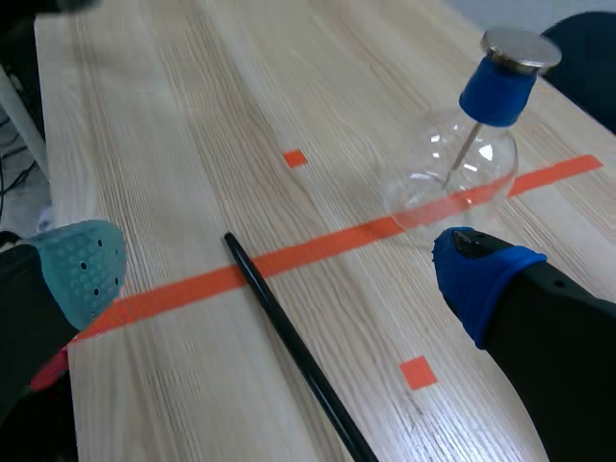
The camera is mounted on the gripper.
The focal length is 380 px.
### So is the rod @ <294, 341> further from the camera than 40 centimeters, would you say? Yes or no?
No.

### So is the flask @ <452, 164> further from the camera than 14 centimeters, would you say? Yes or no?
Yes.

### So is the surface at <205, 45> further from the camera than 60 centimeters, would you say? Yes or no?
No.

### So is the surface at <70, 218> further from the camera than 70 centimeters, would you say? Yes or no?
No.

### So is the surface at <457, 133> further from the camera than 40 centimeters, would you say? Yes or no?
No.

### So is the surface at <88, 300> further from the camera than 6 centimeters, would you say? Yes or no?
Yes.

